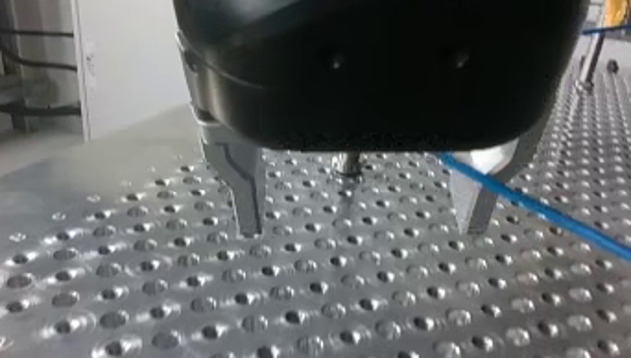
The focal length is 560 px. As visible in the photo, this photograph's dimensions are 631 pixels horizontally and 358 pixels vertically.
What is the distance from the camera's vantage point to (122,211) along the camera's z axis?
243 mm

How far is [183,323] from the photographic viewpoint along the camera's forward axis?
0.181 metres

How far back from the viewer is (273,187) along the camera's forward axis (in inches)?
10.98

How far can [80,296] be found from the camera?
18.9 cm

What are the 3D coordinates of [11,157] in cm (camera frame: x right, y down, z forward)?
(-96.7, -6.7, 180.6)

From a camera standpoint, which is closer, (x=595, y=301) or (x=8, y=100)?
(x=595, y=301)

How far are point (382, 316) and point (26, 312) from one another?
0.116 m

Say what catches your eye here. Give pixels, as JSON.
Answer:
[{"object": "blue cable", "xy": [589, 231]}]

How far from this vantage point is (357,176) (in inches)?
11.86

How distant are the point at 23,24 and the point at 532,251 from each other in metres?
2.060

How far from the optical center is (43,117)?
77.91 inches

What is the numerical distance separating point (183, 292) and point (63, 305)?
38 millimetres

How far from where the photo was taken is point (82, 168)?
10.92 inches

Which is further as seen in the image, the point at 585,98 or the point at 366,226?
the point at 585,98

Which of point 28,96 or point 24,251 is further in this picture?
point 28,96

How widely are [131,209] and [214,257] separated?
0.174 feet

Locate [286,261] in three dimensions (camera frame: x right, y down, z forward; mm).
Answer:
(-11, 32, 219)

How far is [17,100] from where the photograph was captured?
195.7 cm
